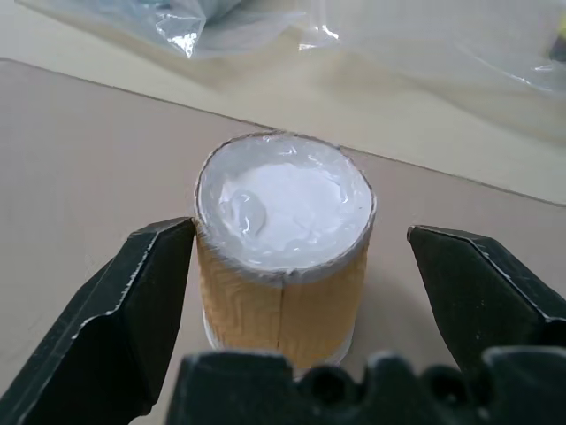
the depth at the point at (254,308)? (Unit: centimetres) -> 9.0 cm.
distance from camera to the point at (124,255)? (Unit: centimetres) -> 6.9 cm.
Quick one: depth of the point at (186,274)? (Unit: centimetres) -> 9.5 cm.
Distance from camera to the point at (142,408): does it exceed 3.5 cm? -> Yep.
So how far away from us is the point at (200,193) in this picture? (Unit: centimetres) -> 9.8 cm.
The point at (158,238) is less than 10 cm from camera, true? -> Yep.
